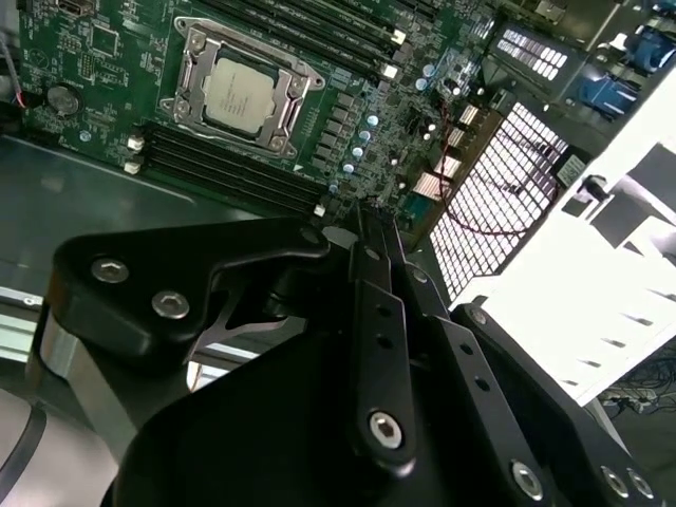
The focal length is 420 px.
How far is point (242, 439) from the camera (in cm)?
6.1
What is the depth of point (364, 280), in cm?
10.5
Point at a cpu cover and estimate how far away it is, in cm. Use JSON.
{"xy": [187, 73], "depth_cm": 27.9}
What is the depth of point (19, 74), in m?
0.284
